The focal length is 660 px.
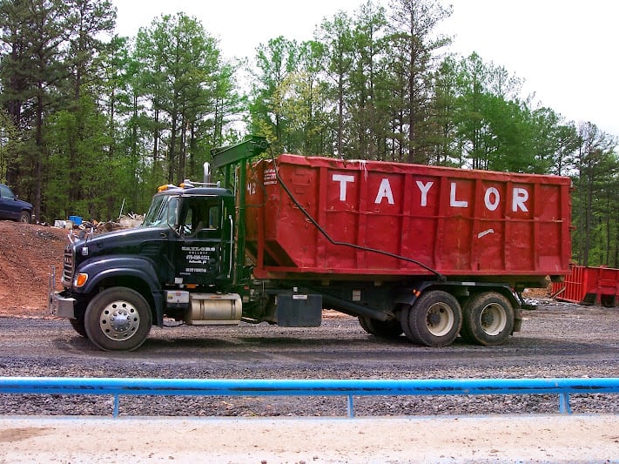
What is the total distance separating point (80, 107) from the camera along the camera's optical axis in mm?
39892

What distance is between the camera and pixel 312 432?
5695 mm

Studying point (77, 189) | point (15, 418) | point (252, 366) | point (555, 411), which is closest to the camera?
point (15, 418)

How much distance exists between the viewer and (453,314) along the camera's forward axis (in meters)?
12.3

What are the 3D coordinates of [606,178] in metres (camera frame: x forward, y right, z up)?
(63.60, 28.66, 5.21)

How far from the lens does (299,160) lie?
1103cm

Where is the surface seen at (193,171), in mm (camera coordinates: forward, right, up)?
(48316, -8511, 4416)

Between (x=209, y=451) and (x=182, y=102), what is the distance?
1627 inches

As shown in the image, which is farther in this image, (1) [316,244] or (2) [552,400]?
(1) [316,244]

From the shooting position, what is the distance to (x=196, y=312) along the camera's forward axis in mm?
10853

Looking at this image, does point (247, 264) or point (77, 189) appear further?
point (77, 189)

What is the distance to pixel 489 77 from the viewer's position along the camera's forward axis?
55738 mm

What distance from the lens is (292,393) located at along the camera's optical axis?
233 inches

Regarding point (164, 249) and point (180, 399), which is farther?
point (164, 249)

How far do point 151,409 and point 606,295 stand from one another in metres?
20.1

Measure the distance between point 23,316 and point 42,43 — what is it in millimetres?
33381

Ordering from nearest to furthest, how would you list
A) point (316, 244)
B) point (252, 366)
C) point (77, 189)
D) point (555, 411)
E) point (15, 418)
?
1. point (15, 418)
2. point (555, 411)
3. point (252, 366)
4. point (316, 244)
5. point (77, 189)

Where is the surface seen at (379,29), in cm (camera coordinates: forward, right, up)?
(4302, 455, 1326)

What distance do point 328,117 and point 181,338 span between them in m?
34.2

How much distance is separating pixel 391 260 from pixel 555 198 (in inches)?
150

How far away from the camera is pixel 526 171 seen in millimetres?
50462

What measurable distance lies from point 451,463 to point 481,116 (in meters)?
45.4

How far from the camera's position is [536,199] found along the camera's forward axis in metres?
12.7
